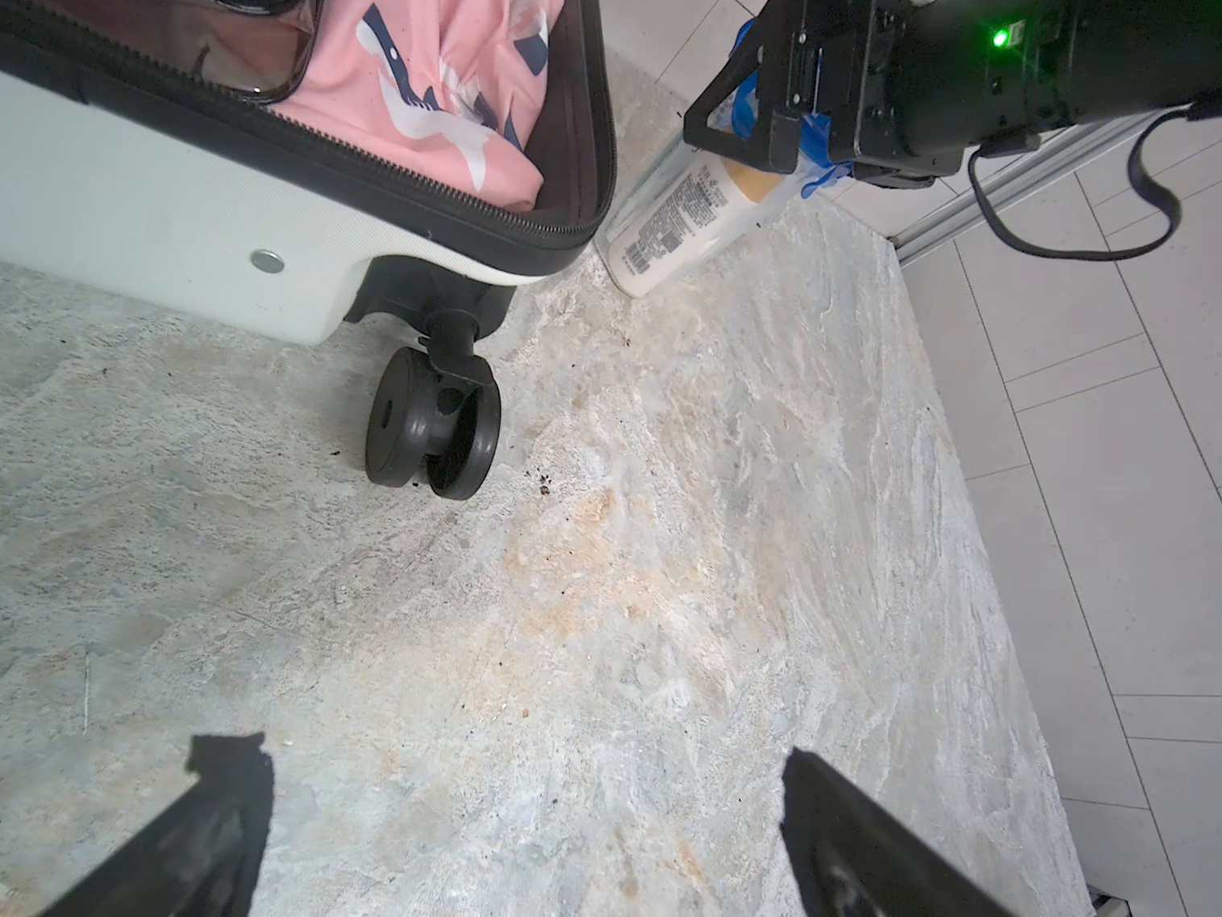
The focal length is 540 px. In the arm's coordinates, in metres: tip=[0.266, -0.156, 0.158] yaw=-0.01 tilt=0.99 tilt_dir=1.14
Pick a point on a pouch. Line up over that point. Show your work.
Pouch: pixel (249, 22)
Going straight down, the gripper lands at: (323, 738)
Gap right in the picture ≈ -0.076 m
Gap up in the picture ≈ 0.230 m
Picture right, in the arm's axes = (cos(yaw), sin(yaw)) = (cos(-0.01), sin(-0.01)) = (1.000, -0.010)
Picture up, in the arm's axes = (-sin(yaw), cos(yaw)) = (0.010, 1.000)
Move = gap right × picture right + gap up × picture up = -0.076 × (1.000, -0.010) + 0.230 × (0.010, 1.000) = (-0.074, 0.231) m
New position = tip + move = (0.266, -0.156) + (-0.074, 0.231) = (0.192, 0.075) m
Distance to move = √((-0.074)² + 0.231²) = 0.243 m
Lined up before moving (within 0.02 m)? 0.243 ≥ 0.02, so no
